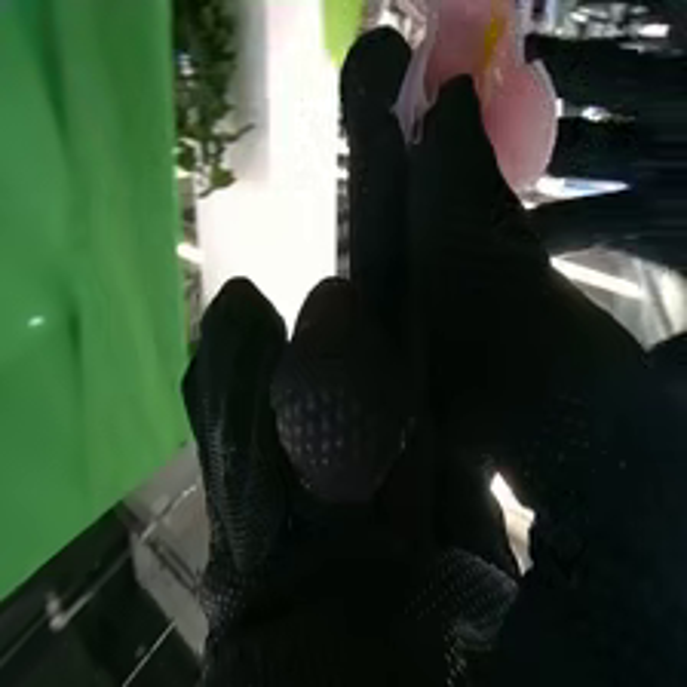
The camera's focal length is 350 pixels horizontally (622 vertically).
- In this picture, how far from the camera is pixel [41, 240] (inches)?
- Roughly 39.1 inches.
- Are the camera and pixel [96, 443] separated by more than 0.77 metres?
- Yep
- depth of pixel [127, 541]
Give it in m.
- Roughly 2.395 metres from the viewpoint.
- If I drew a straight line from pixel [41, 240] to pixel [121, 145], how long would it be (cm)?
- Straight line: 26.6 centimetres.
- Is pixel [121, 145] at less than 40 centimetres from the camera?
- Nope
